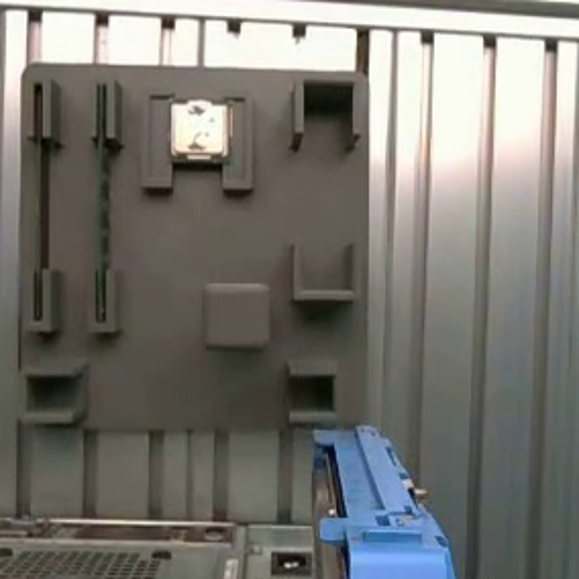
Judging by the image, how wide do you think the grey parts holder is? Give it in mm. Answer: about 202 millimeters
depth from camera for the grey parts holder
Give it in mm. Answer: about 485 millimeters
